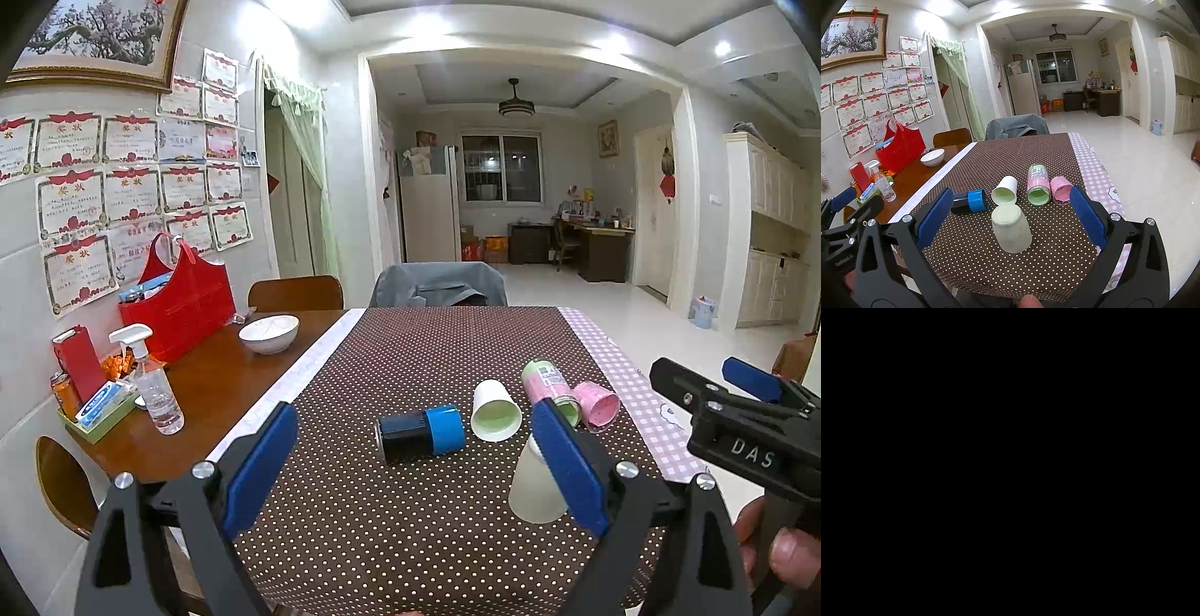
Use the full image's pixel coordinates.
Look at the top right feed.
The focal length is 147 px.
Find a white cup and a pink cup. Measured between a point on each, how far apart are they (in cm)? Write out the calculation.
White cup: at (1005, 193), depth ≈ 41.7 cm
Pink cup: at (1060, 190), depth ≈ 35.5 cm
Offset in the image plane ≈ 14.6 cm
Depth offset = 41.7 - 35.5 = 6.2 cm
Total distance = sqrt(offset in the image plane^2 + depth offset^2) = sqrt(14.6^2 + 6.2^2) = 15.9 cm
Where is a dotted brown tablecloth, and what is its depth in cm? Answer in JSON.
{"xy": [986, 261], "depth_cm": 25.0}
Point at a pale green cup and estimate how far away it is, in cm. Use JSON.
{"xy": [1011, 230], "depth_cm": 24.0}
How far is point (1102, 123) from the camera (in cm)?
299.3
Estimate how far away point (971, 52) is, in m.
2.227
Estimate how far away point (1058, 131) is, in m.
3.002
